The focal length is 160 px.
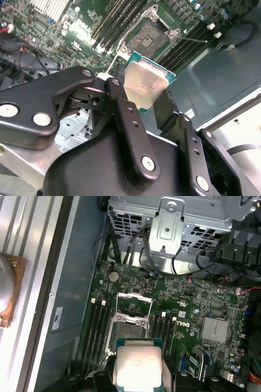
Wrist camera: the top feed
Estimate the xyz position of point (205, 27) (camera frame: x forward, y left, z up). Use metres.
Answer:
(0.269, -0.127, 0.117)

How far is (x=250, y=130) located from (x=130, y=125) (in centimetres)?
41.5

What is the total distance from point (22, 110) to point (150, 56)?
26.6cm

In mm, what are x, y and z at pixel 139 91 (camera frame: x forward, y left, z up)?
(149, -9, 6)

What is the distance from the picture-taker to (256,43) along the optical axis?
8.52 inches

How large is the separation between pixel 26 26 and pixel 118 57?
0.164 metres

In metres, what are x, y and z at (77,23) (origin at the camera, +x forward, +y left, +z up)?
(0.269, 0.088, 0.123)

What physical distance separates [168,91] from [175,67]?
0.589 feet

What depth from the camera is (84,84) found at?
0.096 metres

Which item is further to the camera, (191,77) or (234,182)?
(191,77)

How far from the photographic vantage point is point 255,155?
32.6 centimetres

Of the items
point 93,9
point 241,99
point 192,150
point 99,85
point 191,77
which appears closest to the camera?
point 192,150

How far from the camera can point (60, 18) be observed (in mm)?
264

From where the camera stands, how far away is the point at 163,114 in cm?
13.6

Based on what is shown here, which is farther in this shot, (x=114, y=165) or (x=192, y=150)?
(x=192, y=150)

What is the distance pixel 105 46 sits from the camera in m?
0.286

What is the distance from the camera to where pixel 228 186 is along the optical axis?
0.274ft

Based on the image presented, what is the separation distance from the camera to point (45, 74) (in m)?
0.338

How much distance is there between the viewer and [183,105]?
0.265 m

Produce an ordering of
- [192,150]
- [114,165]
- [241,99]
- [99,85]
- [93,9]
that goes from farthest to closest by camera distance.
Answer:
1. [93,9]
2. [241,99]
3. [99,85]
4. [192,150]
5. [114,165]

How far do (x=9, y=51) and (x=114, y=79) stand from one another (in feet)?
0.878

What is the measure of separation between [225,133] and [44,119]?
40.6cm

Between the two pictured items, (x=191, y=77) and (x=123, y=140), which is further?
(x=191, y=77)
